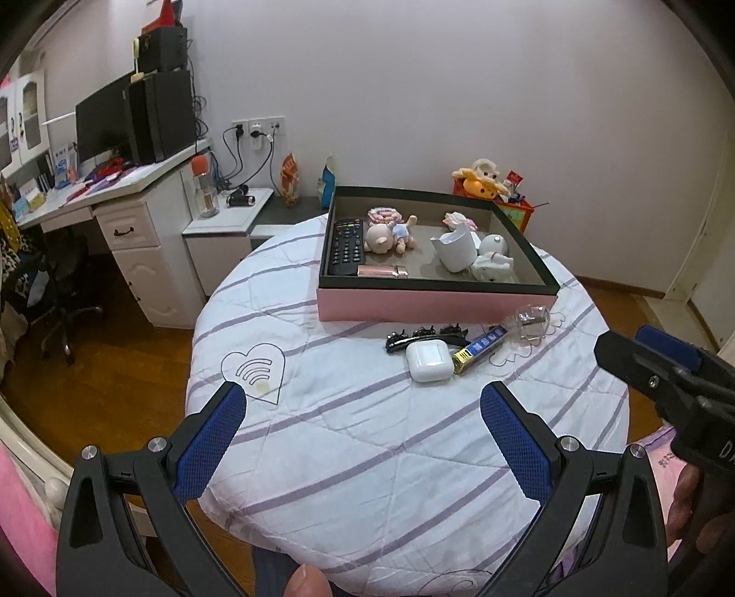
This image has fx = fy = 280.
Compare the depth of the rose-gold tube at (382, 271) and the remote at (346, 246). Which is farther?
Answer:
The remote.
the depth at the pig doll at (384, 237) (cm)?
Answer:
35.7 centimeters.
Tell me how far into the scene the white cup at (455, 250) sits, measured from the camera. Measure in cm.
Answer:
34.0 centimeters.
